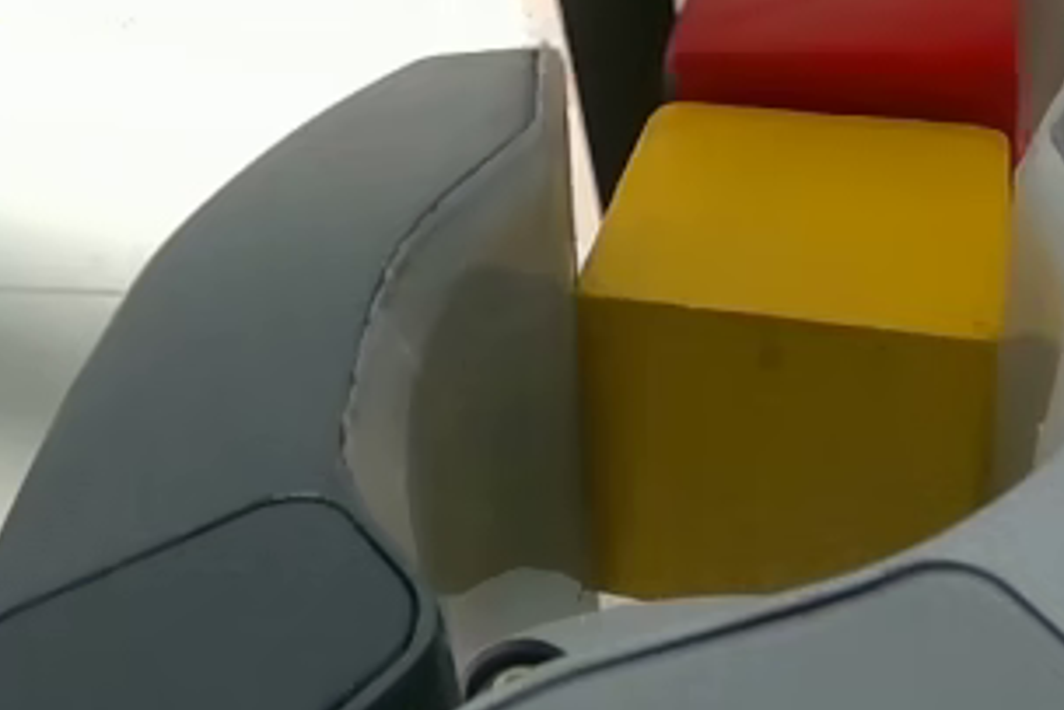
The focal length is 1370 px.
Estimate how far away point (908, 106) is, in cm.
15.0
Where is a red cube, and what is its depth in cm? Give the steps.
Pixel: (852, 8)
Edges: (680, 19), (1016, 19)
Size in pixels = 1016 - 680 = 336 px
Real size ≈ 3.8 cm
Distance from the camera = focal length · real size / size in pixels = 1370 · 3.8 / 336 = 15.5 cm
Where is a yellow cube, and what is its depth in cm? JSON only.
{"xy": [712, 456], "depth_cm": 12.7}
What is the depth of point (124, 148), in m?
0.24
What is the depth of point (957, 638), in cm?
6.2
